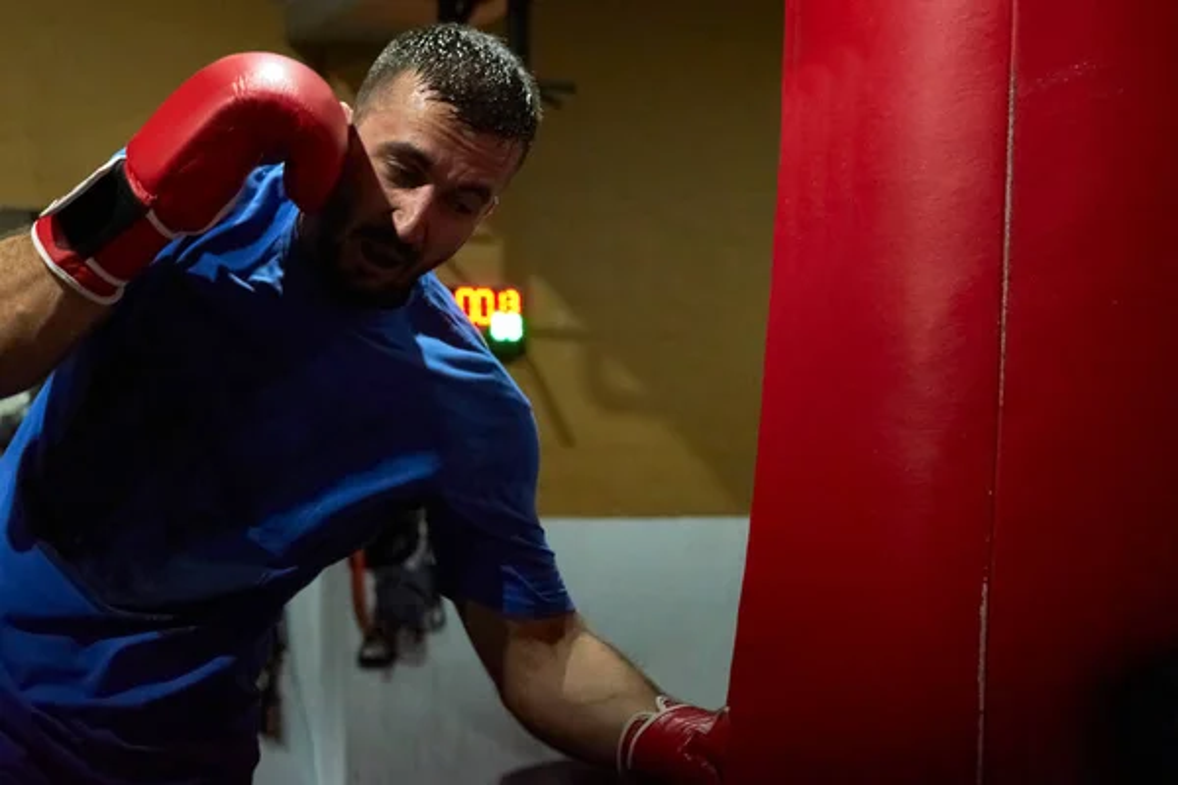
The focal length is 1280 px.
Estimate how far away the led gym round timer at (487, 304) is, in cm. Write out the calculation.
Edge pixels: (455, 300), (522, 300)
Real size ≈ 13.9 cm
Size in the image = 522 - 455 = 67 px
Distance from the camera = focal length * real size / size in the image = 1280 * 13.9 / 67 = 265.6 cm
